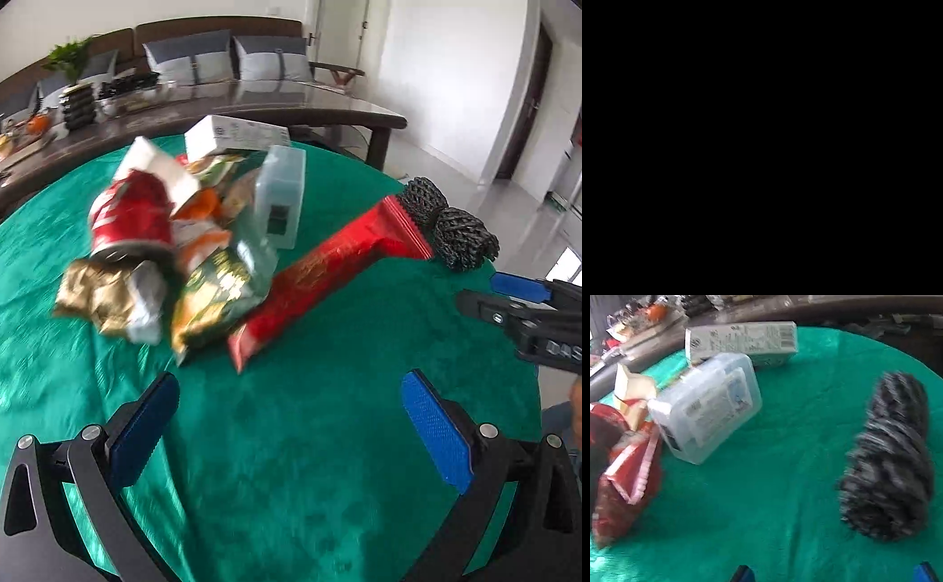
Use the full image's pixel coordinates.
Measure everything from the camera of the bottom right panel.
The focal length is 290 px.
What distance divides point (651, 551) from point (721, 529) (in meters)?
0.05

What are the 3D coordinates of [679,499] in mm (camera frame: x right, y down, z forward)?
(-65, 41, 198)

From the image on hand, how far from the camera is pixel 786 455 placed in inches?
7.84

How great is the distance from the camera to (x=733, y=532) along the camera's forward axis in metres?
0.16

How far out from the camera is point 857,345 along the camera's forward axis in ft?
1.10

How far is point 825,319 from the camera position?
48.6 centimetres

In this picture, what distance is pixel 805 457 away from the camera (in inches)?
7.53

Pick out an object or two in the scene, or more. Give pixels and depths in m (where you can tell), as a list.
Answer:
- clear plastic box (707,408)
- red wrappers (624,473): 0.190 m
- black net roll (888,459)
- white carton (740,341): 0.291 m
- long dark cluttered table (879,302): 0.448 m

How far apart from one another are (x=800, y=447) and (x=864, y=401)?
7.4 centimetres

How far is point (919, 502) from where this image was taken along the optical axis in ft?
0.32

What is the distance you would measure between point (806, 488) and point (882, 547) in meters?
0.06

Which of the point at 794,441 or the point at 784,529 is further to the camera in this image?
the point at 794,441

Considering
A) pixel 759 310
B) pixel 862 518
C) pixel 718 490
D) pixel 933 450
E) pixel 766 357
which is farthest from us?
pixel 759 310

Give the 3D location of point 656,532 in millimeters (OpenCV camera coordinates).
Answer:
(-79, 60, 180)

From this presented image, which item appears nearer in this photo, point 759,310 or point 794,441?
point 794,441

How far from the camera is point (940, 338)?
736 millimetres

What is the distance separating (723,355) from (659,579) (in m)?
0.18

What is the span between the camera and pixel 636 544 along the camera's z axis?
6.98 inches
